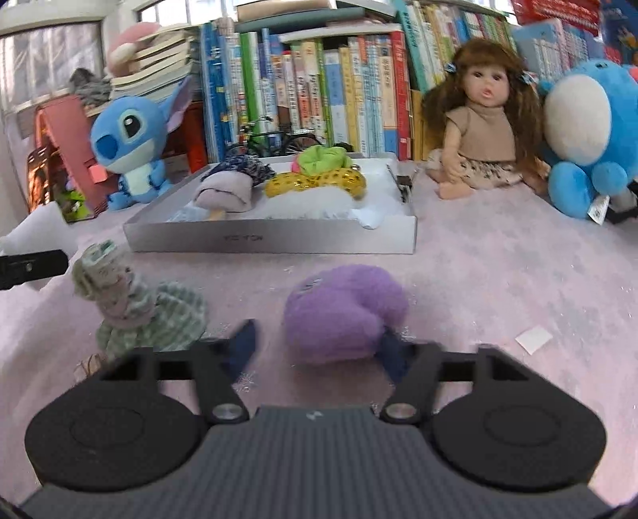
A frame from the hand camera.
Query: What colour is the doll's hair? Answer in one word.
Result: Brown
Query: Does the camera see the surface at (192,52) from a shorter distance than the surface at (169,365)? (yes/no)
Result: no
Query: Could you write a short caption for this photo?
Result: A gripper reaches toward soft items on a pale surface, with a doll, plush toys and a row of books behind.
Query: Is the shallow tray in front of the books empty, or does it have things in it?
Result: It has things in it
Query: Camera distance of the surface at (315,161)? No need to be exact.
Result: ~14 inches
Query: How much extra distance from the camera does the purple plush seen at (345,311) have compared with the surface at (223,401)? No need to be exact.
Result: ~3 inches
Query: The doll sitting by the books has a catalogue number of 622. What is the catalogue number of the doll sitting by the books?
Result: The doll's catalogue number is 622.
